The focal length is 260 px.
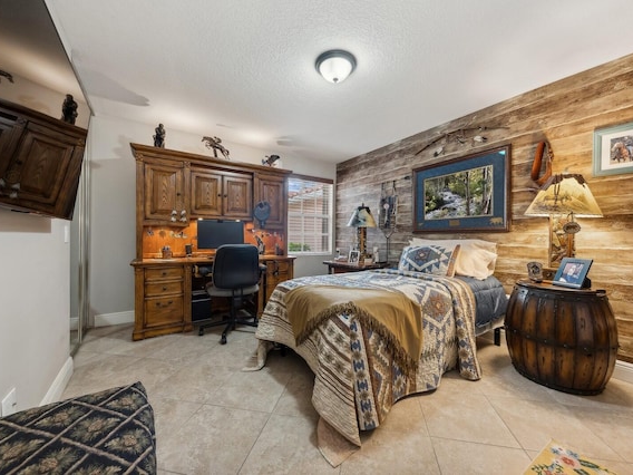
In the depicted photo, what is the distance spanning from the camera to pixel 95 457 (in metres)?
0.62

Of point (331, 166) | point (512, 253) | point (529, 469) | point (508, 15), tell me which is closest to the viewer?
point (529, 469)

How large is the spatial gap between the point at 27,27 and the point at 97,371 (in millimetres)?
2270

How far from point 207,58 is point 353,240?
324 centimetres

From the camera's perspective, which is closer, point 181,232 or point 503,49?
point 503,49

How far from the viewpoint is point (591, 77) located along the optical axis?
6.94 feet

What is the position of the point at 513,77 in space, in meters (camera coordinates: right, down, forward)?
(1.76, -1.43, 2.29)

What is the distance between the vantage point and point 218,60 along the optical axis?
216 cm

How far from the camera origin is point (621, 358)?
1981 millimetres

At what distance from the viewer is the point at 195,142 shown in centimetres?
370

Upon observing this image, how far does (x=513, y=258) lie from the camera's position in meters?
2.59

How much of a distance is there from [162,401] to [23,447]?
1292 millimetres

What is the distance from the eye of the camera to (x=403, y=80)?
2.37 meters

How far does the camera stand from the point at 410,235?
3.64 metres

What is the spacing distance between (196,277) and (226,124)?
1976 mm

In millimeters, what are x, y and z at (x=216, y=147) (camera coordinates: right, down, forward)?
(-1343, -1216, 3582)

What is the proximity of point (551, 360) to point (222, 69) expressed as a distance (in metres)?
3.40

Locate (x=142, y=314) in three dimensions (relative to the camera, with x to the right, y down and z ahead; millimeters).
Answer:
(-1811, 808, 2776)

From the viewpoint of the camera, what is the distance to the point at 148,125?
3411 mm

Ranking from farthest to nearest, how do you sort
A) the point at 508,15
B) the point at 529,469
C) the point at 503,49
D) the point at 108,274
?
the point at 108,274, the point at 503,49, the point at 508,15, the point at 529,469

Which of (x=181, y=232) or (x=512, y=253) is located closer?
(x=512, y=253)

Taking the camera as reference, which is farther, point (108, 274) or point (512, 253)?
point (108, 274)

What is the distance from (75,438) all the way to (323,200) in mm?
4552
